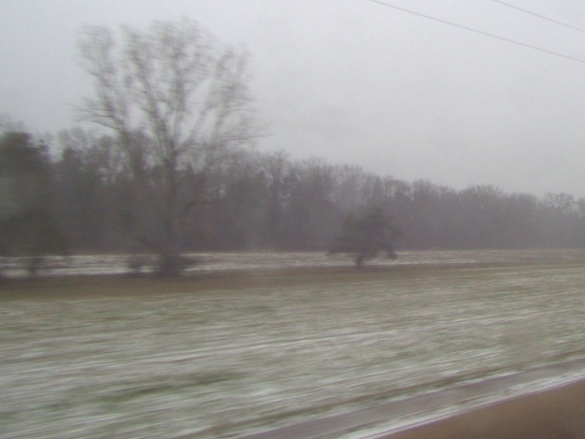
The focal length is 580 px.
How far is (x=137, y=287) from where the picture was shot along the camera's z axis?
48090 millimetres

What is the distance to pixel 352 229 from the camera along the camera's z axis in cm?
7288

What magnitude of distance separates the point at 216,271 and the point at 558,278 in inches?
1530

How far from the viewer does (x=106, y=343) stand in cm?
2530

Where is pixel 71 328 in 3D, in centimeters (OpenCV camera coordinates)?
(-1047, 507, 2912)

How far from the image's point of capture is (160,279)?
2183 inches

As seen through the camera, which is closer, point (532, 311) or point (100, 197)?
point (532, 311)

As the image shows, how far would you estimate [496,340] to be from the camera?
2556cm

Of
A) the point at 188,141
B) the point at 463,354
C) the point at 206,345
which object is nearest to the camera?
the point at 463,354

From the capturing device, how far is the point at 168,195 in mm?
57134

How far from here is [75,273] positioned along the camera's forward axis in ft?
186

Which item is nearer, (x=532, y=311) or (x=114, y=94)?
(x=114, y=94)

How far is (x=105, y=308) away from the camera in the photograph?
3690 centimetres

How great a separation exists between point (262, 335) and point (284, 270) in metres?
42.7

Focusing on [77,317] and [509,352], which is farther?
[77,317]

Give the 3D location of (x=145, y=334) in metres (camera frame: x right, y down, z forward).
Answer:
(-6.69, 5.13, 27.54)

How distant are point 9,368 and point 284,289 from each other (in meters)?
29.6

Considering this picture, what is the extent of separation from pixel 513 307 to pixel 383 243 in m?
36.5

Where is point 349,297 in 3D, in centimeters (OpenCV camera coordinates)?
(438, 571, 4321)

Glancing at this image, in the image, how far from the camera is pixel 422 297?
43556 millimetres

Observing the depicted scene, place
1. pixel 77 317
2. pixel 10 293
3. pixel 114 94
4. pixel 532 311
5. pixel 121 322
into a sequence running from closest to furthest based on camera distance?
pixel 114 94 → pixel 121 322 → pixel 77 317 → pixel 532 311 → pixel 10 293

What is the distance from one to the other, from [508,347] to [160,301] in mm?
24684

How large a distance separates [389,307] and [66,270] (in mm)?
37592
